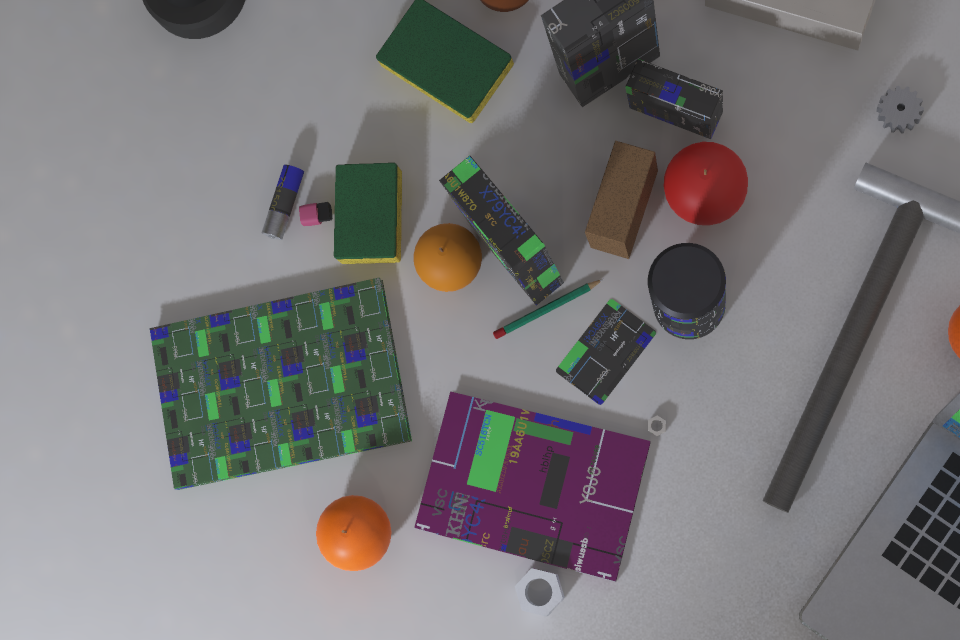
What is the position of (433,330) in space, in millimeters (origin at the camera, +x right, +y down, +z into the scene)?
(-44, 10, 1496)

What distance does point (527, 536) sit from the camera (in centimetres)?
144.2

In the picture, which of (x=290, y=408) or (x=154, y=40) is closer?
(x=290, y=408)

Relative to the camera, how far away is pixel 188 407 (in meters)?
1.51

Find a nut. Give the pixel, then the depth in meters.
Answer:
(525, 599), 1.422 meters

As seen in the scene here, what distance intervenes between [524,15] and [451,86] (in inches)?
4.11

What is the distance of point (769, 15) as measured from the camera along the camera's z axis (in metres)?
1.47

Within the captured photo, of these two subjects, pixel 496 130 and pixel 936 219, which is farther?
pixel 496 130

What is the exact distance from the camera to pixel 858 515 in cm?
141.0

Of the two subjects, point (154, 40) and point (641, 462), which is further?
point (154, 40)

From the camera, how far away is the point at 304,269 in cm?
152.5

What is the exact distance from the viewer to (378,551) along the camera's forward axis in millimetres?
1424

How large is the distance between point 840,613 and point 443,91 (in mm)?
601

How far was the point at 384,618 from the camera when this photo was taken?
4.784 feet

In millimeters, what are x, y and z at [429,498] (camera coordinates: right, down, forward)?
(-46, 164, 1461)

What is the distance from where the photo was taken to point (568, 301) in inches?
58.15

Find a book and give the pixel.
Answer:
(279,384)

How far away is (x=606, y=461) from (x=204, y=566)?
391 millimetres

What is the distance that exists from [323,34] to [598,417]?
0.47 metres
